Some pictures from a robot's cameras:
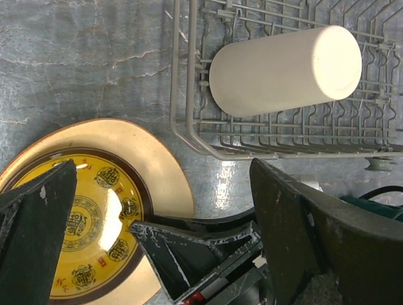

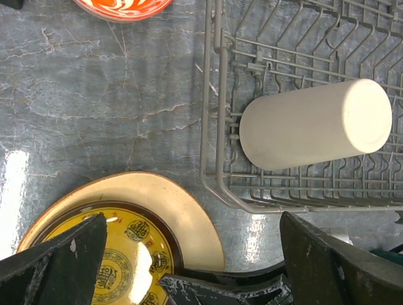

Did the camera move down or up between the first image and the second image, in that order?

Up.

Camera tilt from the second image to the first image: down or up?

Down.

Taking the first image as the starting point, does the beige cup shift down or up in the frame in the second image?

Down.

